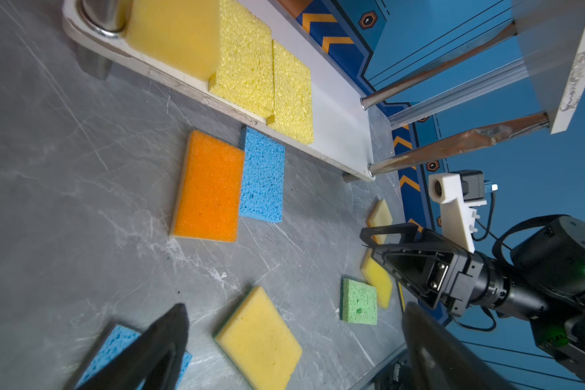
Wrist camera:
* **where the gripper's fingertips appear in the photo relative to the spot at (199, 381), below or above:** Above.
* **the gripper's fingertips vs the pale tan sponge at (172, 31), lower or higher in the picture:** Lower.
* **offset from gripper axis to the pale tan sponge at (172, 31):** Left: 3.9 inches, up: 4.5 inches.
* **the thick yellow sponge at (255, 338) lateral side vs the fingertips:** Left.
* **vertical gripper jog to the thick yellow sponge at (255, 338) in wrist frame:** Down: 7.0 inches.
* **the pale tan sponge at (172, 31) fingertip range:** 8.7 inches.
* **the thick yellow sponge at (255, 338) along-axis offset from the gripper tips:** 3.9 inches.
